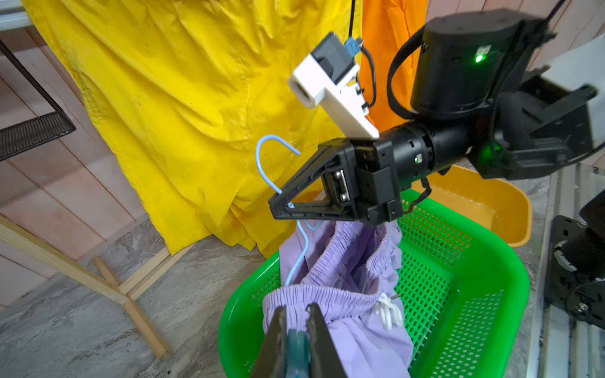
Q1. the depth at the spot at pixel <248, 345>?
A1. Around 27.7cm.

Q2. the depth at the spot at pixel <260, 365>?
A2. Around 6.2cm.

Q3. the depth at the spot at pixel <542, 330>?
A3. Around 31.4cm.

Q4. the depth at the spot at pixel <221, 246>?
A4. Around 44.8cm.

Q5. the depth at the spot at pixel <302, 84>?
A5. Around 14.7cm.

